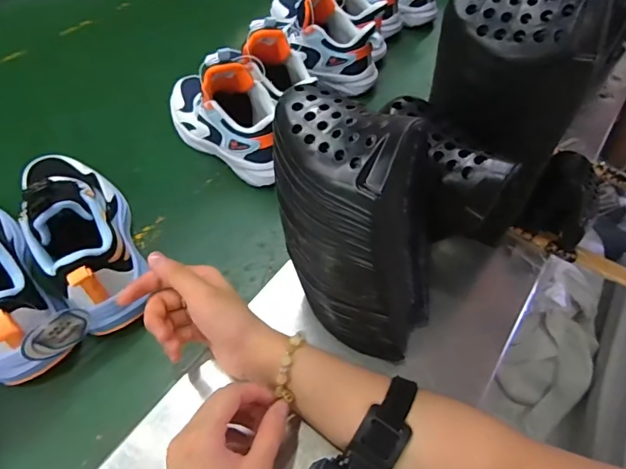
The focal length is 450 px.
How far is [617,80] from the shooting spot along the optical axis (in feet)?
2.20

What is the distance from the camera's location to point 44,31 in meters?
0.78

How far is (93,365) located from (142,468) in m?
0.13

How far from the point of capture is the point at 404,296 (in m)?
0.38

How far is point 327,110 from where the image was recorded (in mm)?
318

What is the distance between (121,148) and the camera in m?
0.65

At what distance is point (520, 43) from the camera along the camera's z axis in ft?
1.04

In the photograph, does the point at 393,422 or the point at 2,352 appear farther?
the point at 2,352

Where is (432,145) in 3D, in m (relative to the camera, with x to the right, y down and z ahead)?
(0.092, -0.068, 0.331)

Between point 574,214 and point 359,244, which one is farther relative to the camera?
point 574,214

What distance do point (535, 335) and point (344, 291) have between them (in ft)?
2.31

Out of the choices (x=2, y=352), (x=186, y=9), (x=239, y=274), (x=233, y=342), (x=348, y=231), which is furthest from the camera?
(x=186, y=9)

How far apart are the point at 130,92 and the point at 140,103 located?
0.107 ft

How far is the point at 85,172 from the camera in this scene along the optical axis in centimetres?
54.9

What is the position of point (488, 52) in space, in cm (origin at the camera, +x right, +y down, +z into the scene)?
(13.7, -14.4, 33.2)

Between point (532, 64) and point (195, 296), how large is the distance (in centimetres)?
31.1

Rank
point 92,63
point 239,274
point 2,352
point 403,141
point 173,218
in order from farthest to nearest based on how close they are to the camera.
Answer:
point 92,63
point 173,218
point 239,274
point 2,352
point 403,141

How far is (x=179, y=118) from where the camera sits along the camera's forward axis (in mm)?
622

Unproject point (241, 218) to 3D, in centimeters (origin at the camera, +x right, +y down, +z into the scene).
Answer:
(-8.7, -2.1, 56.9)

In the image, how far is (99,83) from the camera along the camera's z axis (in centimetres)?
71.7

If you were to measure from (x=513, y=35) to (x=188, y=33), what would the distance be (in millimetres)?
617

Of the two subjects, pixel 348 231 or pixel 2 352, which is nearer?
pixel 348 231

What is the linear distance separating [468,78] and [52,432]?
47.8 centimetres
